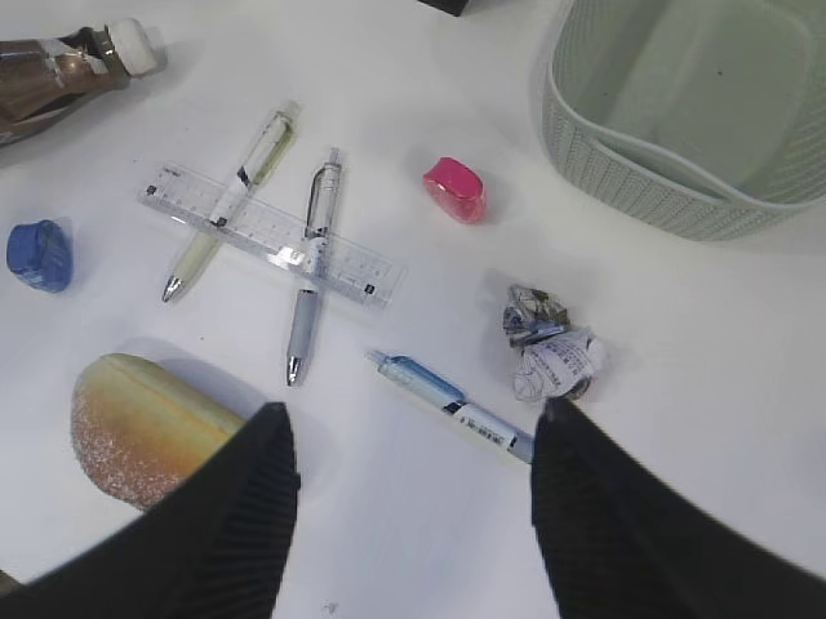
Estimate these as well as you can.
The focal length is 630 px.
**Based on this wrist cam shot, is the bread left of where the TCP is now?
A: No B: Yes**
B

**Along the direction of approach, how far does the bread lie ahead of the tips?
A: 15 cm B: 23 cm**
A

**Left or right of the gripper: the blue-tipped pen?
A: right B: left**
A

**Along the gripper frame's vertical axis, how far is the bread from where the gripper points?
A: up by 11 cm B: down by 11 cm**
B

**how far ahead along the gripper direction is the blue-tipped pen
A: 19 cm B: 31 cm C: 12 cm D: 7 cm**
A

